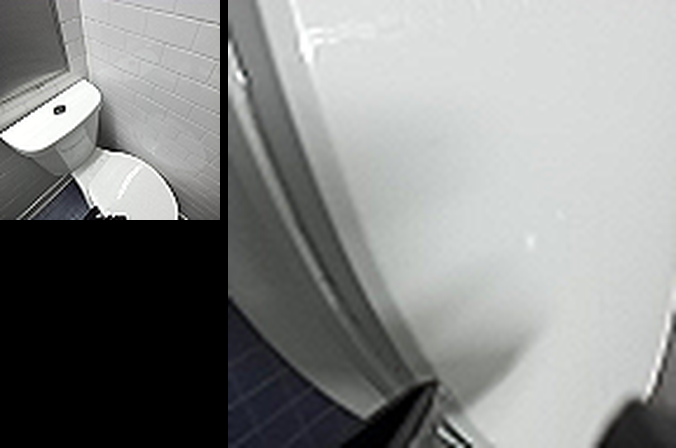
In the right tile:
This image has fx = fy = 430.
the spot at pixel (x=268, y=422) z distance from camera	58.1 centimeters
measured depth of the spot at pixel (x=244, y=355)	55.5 centimeters
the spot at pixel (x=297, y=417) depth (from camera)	61.0 centimeters
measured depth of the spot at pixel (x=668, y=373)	50.7 centimeters
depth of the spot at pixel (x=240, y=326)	55.0 centimeters
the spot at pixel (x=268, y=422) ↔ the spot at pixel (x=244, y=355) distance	10.3 centimeters
